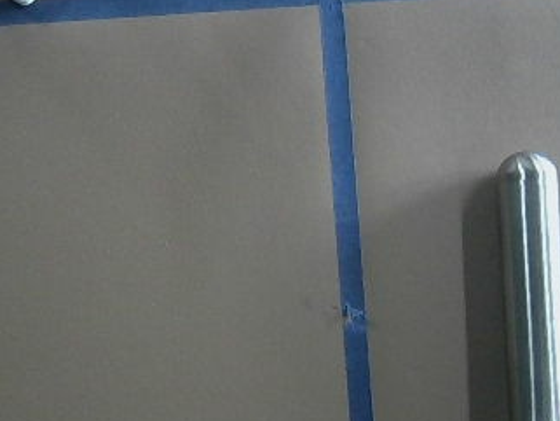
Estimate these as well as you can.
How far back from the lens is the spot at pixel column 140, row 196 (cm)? 33.7
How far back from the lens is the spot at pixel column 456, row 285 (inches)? 13.3
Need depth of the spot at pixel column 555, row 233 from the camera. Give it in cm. 32.6
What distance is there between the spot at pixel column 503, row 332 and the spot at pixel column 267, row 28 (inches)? 6.3
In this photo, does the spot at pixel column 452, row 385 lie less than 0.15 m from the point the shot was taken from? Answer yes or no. no
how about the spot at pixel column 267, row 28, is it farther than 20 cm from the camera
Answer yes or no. yes
